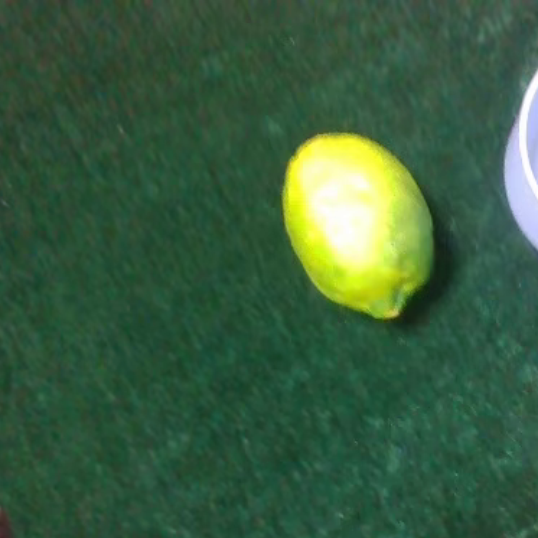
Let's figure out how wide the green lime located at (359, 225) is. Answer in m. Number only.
0.06
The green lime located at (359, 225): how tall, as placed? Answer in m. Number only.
0.06
